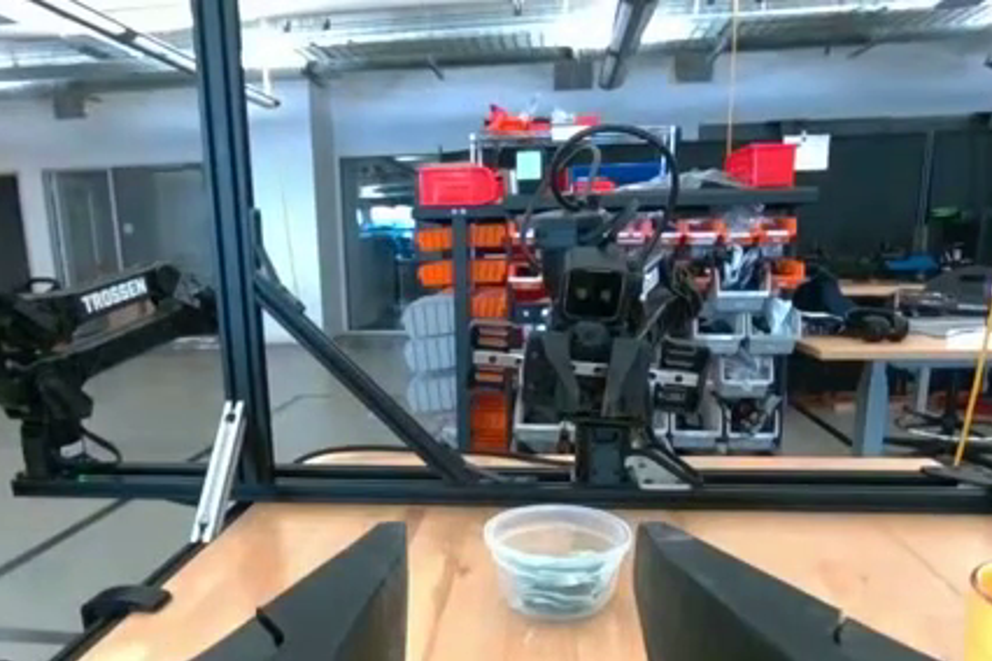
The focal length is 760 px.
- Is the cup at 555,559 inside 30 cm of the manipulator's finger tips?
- No
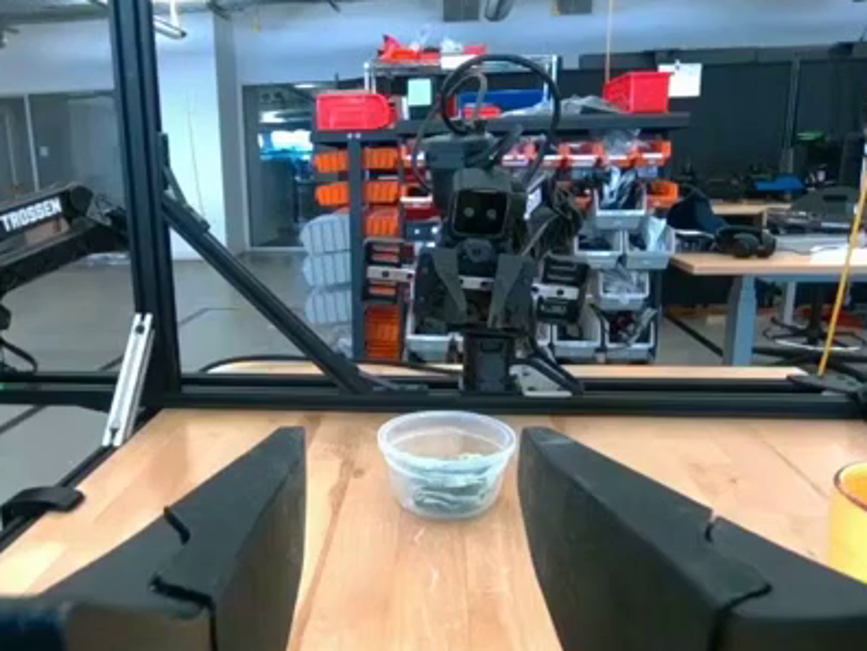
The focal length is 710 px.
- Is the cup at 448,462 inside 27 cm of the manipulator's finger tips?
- No
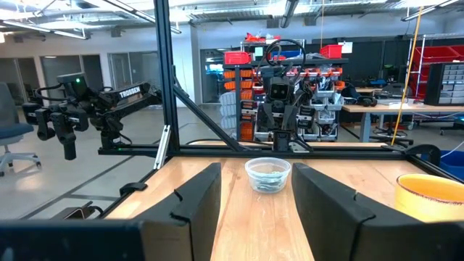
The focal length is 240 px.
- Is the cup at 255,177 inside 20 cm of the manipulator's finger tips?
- No
